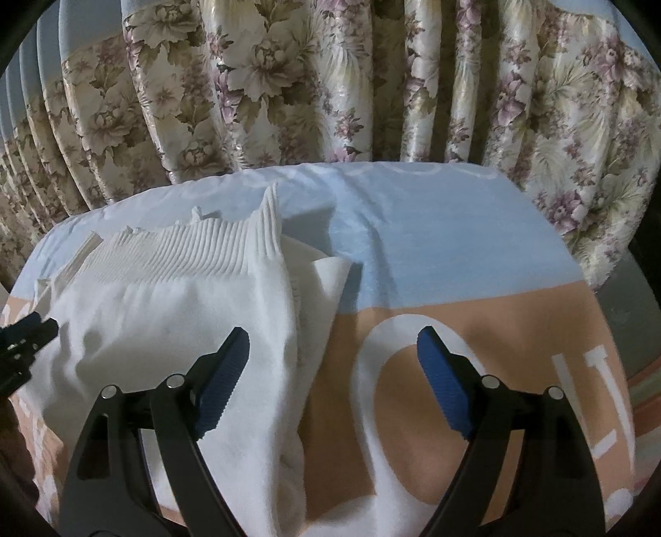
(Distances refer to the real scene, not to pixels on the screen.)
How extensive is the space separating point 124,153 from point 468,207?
768mm

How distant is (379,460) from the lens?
0.359 feet

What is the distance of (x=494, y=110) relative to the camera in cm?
36.2

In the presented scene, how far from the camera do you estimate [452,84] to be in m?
0.35

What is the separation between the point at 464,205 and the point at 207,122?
57.3 centimetres

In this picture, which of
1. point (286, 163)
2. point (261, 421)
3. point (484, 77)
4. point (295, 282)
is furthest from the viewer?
point (286, 163)

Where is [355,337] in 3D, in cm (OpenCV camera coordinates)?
(1.7, 5.0, 16.8)

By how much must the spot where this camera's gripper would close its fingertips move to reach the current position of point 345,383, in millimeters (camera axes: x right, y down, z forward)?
(8, 38, 18)

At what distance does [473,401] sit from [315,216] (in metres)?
0.22

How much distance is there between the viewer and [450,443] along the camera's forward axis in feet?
0.37

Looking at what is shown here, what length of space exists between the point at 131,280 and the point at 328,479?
25.2 cm

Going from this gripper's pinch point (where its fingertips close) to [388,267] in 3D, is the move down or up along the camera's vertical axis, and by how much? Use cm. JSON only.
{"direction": "up", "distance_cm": 3.3}

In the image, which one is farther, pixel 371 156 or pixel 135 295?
pixel 371 156

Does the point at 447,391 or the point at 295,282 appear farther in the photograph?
the point at 295,282

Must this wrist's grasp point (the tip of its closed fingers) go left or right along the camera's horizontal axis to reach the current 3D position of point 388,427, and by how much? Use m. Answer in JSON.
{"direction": "right", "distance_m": 0.033}

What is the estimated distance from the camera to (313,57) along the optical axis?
369 mm

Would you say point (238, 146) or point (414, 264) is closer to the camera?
point (414, 264)

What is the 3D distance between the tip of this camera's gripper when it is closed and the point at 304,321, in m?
0.05

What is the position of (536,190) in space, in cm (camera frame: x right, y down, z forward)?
(48.9, -17.4, 44.0)

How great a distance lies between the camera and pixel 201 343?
0.16 metres

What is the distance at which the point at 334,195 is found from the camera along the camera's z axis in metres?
0.28

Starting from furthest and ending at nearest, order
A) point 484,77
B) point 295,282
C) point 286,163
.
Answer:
point 286,163, point 484,77, point 295,282

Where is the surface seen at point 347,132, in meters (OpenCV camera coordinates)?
(0.030, -0.239, 0.421)

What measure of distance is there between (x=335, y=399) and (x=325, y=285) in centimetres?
8.2

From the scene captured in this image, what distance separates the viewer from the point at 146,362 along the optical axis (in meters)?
0.14

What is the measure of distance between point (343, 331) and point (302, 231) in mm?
112

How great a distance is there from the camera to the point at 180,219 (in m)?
0.28
